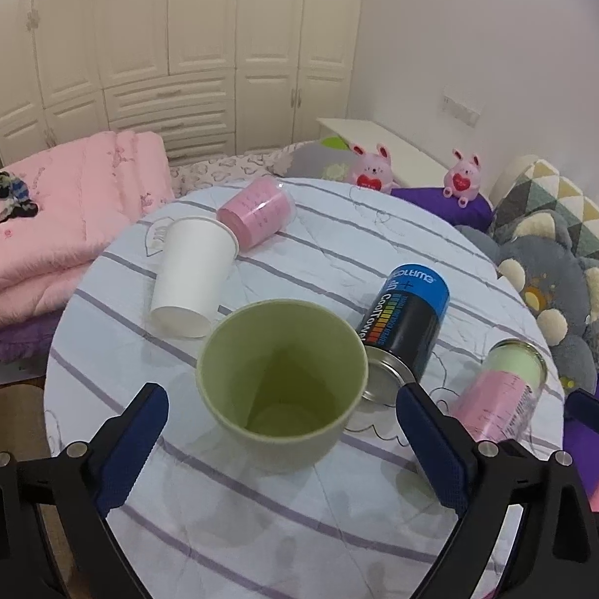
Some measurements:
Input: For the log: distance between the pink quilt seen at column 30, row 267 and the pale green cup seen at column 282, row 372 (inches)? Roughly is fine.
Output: roughly 28 in
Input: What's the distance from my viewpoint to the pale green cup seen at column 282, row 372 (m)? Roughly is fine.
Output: roughly 0.20 m
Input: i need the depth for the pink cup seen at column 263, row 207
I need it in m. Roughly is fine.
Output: roughly 0.31 m
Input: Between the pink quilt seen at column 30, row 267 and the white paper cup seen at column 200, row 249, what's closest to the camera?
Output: the white paper cup
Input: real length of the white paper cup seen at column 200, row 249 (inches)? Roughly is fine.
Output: roughly 4 in
